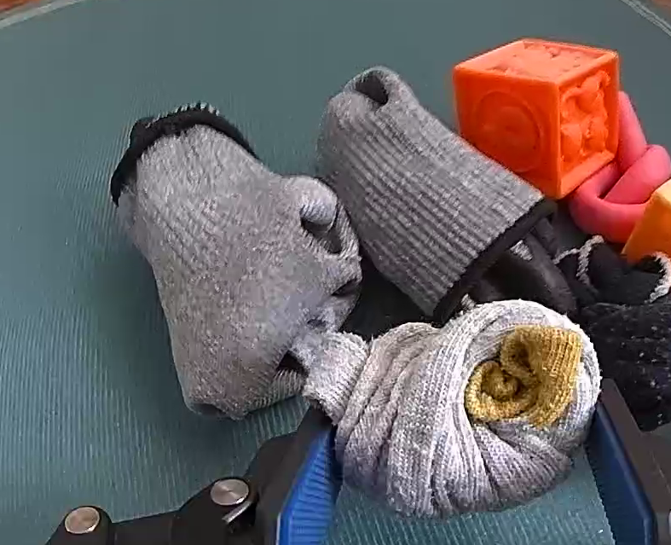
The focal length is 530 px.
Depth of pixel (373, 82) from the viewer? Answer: The depth is 19.1 cm.
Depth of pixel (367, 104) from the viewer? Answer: The depth is 18.4 cm.
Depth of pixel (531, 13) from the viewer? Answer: The depth is 36.2 cm.
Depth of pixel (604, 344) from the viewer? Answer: The depth is 13.4 cm.
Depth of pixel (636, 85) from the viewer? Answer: The depth is 29.5 cm.
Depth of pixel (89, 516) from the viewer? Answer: The depth is 7.7 cm.
